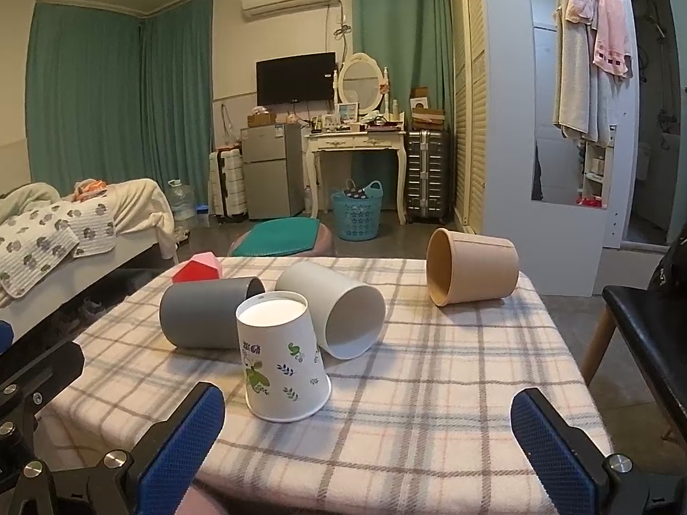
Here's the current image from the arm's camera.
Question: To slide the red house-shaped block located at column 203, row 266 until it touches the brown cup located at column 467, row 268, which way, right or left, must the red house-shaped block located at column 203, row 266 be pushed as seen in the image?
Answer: Right

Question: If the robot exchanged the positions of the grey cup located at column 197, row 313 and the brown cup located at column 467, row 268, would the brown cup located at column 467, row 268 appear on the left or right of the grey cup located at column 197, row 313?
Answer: Left

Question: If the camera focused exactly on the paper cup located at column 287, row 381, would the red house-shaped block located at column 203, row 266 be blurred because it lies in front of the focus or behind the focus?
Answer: Behind the focus

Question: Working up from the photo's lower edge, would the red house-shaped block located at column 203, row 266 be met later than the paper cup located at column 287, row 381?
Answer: Yes

